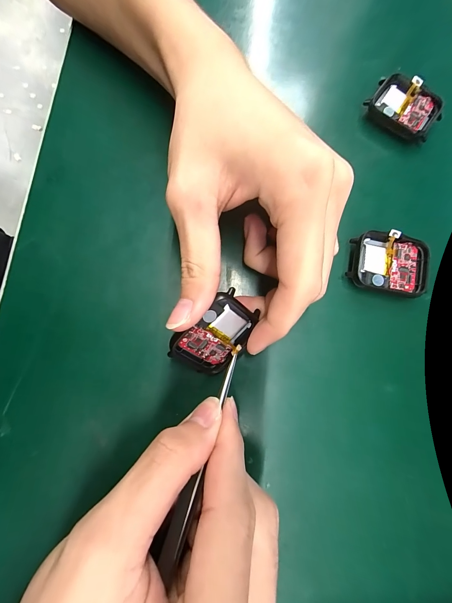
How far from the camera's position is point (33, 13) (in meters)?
1.114

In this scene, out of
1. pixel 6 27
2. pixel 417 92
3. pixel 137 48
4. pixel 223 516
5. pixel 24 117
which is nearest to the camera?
pixel 223 516

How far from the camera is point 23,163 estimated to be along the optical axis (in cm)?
99.5

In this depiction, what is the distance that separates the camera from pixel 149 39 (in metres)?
0.145

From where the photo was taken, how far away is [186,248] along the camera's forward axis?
123 millimetres

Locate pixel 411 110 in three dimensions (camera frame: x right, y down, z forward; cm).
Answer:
(12.8, -13.1, 18.1)

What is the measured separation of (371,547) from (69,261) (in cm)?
23.7

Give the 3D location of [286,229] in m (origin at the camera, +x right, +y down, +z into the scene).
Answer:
(0.025, -0.029, 0.107)

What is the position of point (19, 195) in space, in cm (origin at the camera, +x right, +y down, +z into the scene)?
(-80.0, -41.0, 101.6)

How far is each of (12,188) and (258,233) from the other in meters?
1.255

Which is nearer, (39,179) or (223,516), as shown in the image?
(223,516)

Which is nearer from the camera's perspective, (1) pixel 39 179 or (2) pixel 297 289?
(2) pixel 297 289

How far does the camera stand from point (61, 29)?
1094mm

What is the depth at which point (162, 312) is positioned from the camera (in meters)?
0.158

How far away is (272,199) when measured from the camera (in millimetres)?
105

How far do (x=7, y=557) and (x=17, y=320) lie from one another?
0.403ft

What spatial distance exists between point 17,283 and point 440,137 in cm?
29.8

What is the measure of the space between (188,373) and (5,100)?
1.439 m

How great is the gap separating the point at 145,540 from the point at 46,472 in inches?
3.25

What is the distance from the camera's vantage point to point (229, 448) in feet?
0.371

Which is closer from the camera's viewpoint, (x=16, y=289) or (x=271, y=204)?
(x=271, y=204)

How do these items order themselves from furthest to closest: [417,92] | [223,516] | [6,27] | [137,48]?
[6,27]
[417,92]
[137,48]
[223,516]

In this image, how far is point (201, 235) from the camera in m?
0.123
